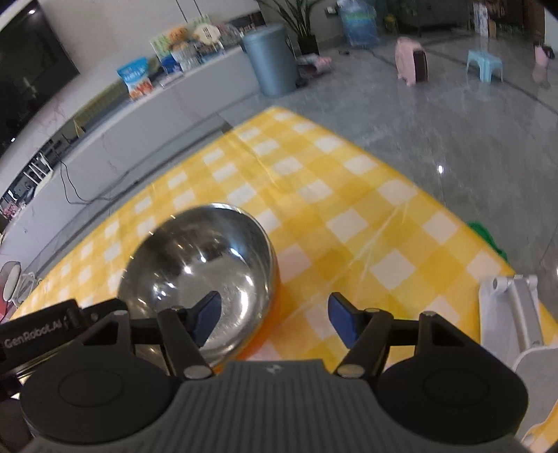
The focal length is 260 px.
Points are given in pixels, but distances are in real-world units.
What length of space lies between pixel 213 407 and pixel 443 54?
219.1cm

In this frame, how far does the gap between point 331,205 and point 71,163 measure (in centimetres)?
157.5

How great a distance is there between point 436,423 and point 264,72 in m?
1.530

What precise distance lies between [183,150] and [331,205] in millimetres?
1241

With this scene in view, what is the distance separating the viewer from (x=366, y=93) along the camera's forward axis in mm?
1119

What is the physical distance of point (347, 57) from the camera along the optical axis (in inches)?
58.23

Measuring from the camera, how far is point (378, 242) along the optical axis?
21.4 cm

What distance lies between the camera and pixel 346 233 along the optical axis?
23.0cm

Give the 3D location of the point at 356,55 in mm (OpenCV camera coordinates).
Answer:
(577, -1282, 1472)

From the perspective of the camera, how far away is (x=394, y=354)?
150 millimetres

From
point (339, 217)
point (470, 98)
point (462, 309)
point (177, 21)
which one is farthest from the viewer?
point (177, 21)

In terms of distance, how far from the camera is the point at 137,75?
3.930 ft

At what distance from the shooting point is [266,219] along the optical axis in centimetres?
26.7

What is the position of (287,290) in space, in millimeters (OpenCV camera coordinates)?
(10, 46, 216)

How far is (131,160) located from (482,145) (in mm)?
1778

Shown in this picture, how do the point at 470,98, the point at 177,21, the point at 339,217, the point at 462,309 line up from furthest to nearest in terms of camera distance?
the point at 177,21, the point at 470,98, the point at 339,217, the point at 462,309

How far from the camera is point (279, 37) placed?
1.070 m

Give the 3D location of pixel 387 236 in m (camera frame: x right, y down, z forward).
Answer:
(0.098, 0.001, 0.214)

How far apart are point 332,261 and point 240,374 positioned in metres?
0.173

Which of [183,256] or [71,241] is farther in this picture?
[71,241]

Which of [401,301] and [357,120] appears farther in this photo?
[357,120]

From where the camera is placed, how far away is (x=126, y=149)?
1291 mm

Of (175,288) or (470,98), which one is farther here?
(470,98)
